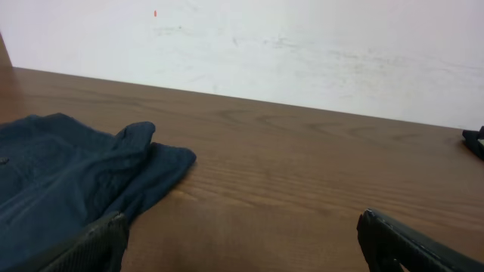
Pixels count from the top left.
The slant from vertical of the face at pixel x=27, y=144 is 78°.
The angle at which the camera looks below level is 32°.
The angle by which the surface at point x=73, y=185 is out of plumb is 65°.
